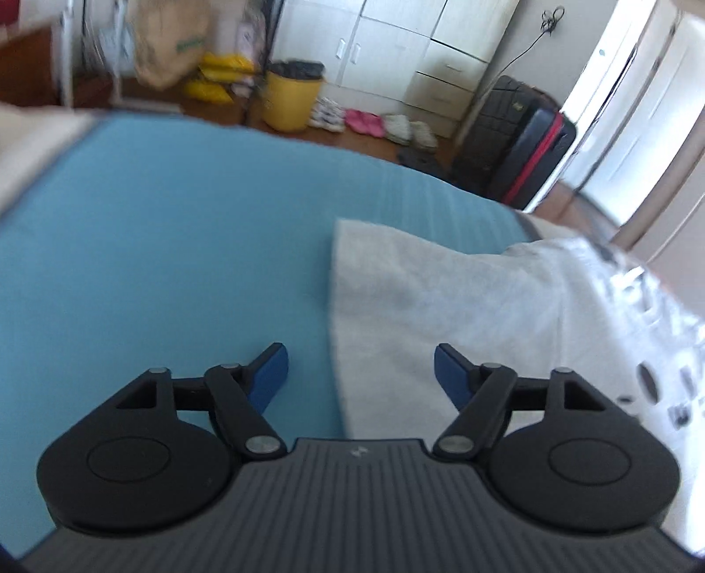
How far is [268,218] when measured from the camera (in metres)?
0.231

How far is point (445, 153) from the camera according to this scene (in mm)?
1493

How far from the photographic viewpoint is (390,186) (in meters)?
0.310

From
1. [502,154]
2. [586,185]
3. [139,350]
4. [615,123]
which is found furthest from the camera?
[586,185]

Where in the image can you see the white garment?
(484, 308)

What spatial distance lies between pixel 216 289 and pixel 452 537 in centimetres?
17.7

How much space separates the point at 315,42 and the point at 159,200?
1387 mm

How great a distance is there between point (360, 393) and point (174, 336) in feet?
0.340

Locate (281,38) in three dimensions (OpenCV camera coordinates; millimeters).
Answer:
(-332, -1080, 1124)

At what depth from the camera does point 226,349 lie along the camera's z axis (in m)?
0.160

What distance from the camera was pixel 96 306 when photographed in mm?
151

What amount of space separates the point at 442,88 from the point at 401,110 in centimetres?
24.8

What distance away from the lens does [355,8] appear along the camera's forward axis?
105.9 cm

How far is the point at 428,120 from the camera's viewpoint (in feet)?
5.070

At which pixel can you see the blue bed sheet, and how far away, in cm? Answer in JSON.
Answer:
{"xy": [154, 243], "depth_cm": 19.0}

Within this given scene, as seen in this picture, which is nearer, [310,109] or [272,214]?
[272,214]

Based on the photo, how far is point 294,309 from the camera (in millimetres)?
188

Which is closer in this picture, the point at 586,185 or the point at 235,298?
the point at 235,298

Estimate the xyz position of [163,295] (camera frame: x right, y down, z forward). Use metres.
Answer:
(-0.113, 0.007, 0.170)
